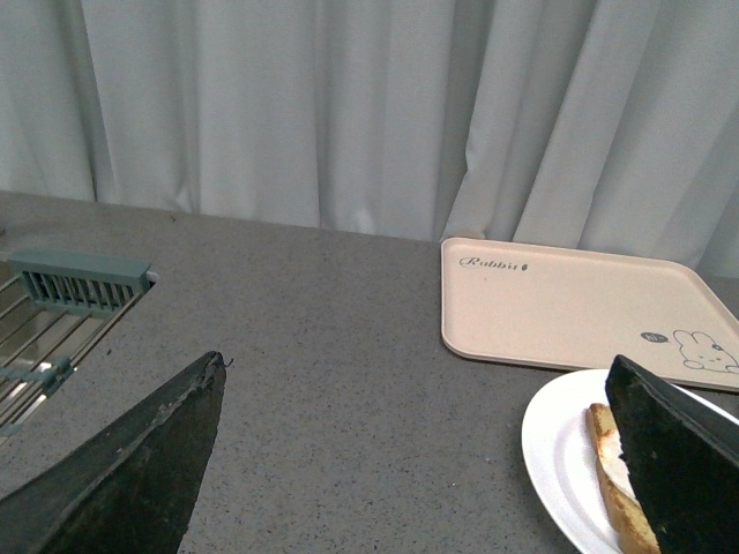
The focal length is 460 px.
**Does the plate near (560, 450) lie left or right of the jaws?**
For the plate near (560, 450), it's right.

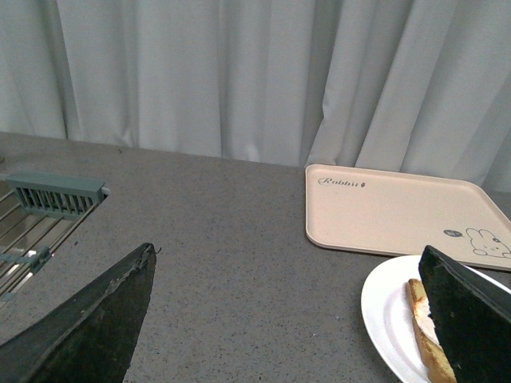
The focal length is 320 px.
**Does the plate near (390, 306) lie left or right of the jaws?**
For the plate near (390, 306), it's right.

